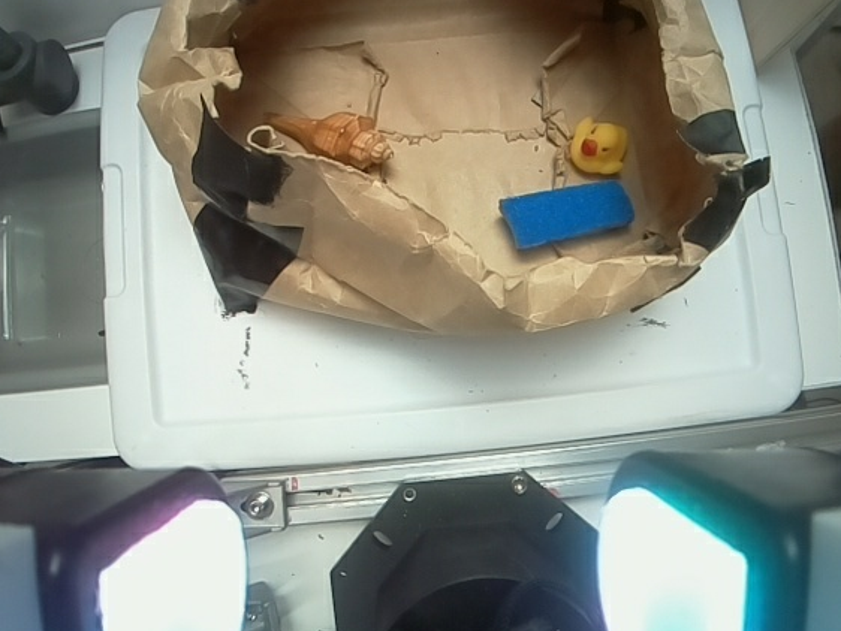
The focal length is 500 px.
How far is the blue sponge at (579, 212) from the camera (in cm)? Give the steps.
True span: about 7.0 cm
Edge pixels: (509, 225), (630, 203)
Span in pixels = sqrt((630 - 509)^2 + (225 - 203)^2) = 123 px
Depth = focal length * true span / span in pixels = 500 * 7.0 / 123 = 28.5 cm
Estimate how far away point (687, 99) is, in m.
0.192
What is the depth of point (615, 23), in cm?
28.9
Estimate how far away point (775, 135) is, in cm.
29.9
